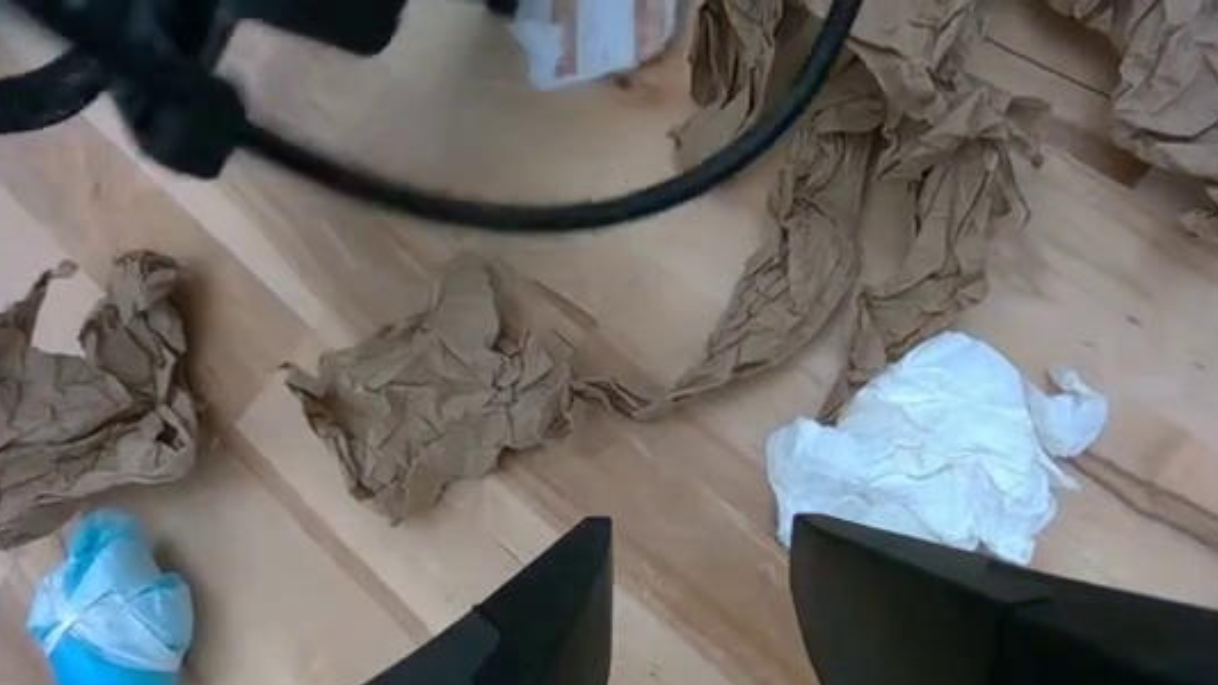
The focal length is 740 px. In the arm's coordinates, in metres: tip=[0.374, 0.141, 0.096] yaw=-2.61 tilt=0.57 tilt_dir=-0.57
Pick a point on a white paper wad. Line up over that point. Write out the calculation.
White paper wad: pixel (938, 446)
Going straight down, the gripper lands at: (774, 531)
Gap right in the image ≈ 0.042 m
Gap up in the image ≈ 0.020 m
Image right, in the arm's axes = (cos(yaw), sin(yaw)) = (cos(-2.61), sin(-2.61)) = (-0.862, -0.507)
Image up, in the arm's axes = (-sin(yaw), cos(yaw)) = (0.507, -0.862)
Move = gap right · image right + gap up · image up = 0.042 · (-0.862, -0.507) + 0.020 · (0.507, -0.862) = (-0.026, -0.039) m
New position = tip + move = (0.374, 0.141) + (-0.026, -0.039) = (0.348, 0.102) m
Distance to move = √((-0.026)² + (-0.039)²) = 0.047 m
Lined up before moving (within 0.02 m)? 0.047 ≥ 0.02, so no
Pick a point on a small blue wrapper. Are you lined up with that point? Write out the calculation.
Small blue wrapper: pixel (108, 606)
Going straight down, the gripper lands at: (774, 531)
Gap right in the image ≈ -0.194 m
Gap up in the image ≈ -0.023 m
Image right, in the arm's axes = (cos(yaw), sin(yaw)) = (cos(-2.61), sin(-2.61)) = (-0.862, -0.507)
Image up, in the arm's axes = (-sin(yaw), cos(yaw)) = (0.507, -0.862)
Move = gap right · image right + gap up · image up = -0.194 · (-0.862, -0.507) + (-0.023) · (0.507, -0.862) = (0.156, 0.118) m
New position = tip + move = (0.374, 0.141) + (0.156, 0.118) = (0.530, 0.259) m
Distance to move = √(0.156² + 0.118²) = 0.196 m
Lined up (within 0.02 m)? 0.196 ≥ 0.02, so no
